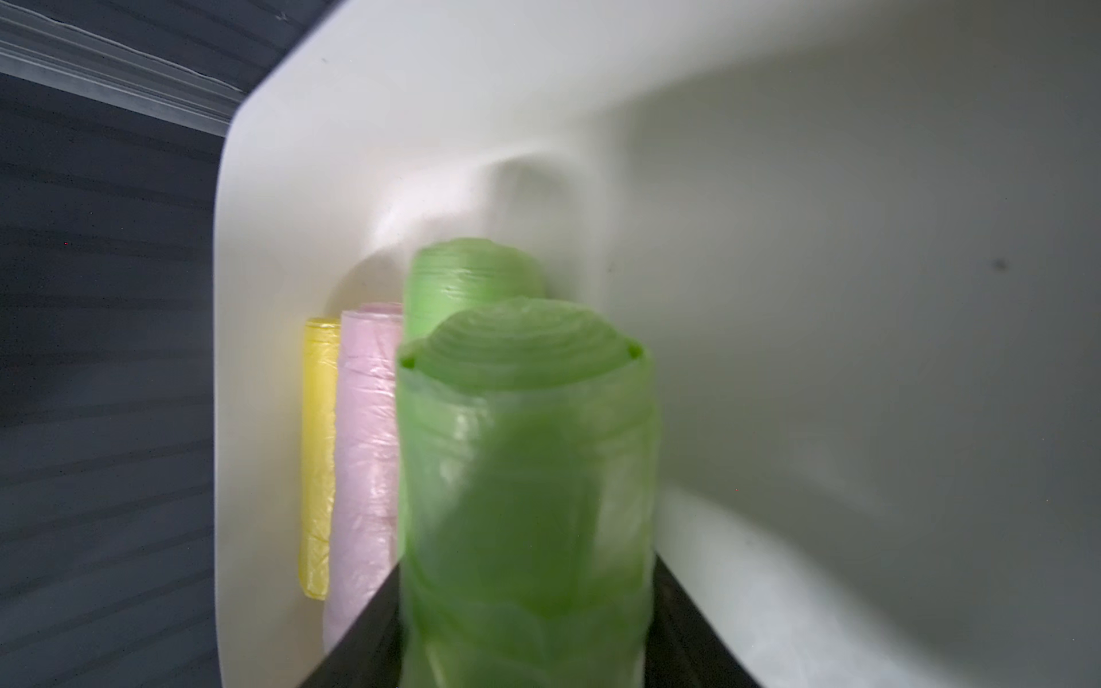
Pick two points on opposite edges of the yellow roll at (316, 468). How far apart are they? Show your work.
Real size: about 12.7 cm
Edges: (312, 597), (322, 318)
Size in pixels = sqrt((322 - 312)^2 + (597 - 318)^2) = 279 px
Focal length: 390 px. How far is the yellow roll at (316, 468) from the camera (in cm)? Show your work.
Depth = focal length * real size / size in pixels = 390 * 12.7 / 279 = 17.8 cm
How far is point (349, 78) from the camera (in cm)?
9.9
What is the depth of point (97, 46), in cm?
37.2
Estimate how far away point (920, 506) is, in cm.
7.7
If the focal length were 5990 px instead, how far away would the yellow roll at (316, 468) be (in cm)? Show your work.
Depth = focal length * real size / size in pixels = 5990 * 12.7 / 279 = 272.7 cm
